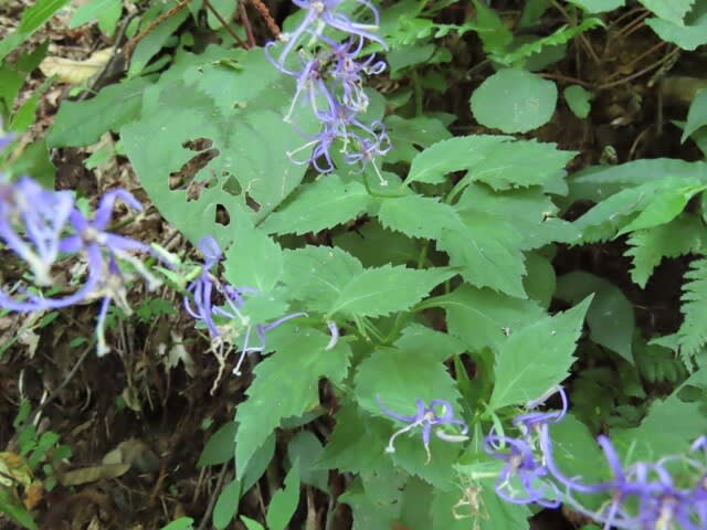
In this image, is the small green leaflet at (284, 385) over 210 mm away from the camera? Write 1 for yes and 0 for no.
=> 1
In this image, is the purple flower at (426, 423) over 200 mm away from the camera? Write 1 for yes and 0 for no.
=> 1
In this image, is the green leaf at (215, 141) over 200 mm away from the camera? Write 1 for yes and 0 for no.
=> 1
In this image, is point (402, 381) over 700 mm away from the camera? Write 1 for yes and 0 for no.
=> 0
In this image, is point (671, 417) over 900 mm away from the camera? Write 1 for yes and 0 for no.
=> 0
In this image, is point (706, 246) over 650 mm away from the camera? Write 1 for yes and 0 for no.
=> 0
